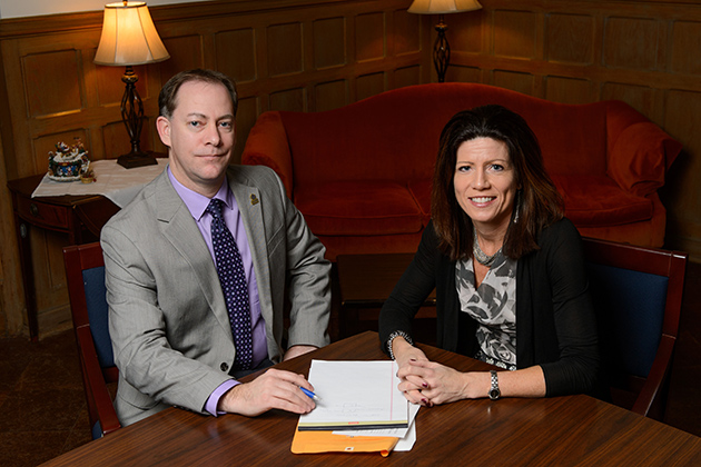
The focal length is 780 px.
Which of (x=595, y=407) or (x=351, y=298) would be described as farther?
(x=351, y=298)

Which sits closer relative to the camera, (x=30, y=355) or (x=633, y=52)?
(x=30, y=355)

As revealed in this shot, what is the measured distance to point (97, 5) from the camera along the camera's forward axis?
3.97 meters

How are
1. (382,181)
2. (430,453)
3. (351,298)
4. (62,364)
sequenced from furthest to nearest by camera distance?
(382,181) > (62,364) > (351,298) > (430,453)

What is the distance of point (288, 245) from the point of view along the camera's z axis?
92.7 inches

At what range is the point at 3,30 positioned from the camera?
3.64 m

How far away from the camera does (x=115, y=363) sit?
6.72 ft

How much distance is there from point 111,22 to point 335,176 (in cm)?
161

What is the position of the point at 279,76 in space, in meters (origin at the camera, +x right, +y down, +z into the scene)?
(-0.46, -1.03, 5.10)

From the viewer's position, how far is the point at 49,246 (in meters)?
3.98

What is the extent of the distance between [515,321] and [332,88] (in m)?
3.67

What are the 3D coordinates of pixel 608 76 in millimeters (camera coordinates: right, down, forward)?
(1709, -1045, 5188)

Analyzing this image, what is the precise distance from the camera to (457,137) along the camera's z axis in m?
2.05

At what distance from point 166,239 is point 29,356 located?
7.12 ft

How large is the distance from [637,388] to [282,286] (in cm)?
102

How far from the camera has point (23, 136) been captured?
380cm

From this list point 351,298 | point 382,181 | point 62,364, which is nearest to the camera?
point 351,298

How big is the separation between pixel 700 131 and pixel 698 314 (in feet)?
4.36

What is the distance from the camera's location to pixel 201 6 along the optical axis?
14.8 ft

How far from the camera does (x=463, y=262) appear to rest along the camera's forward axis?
2.16 metres

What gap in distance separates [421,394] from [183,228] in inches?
30.4

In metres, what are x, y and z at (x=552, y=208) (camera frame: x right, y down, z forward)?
(0.52, -0.06, 2.01)
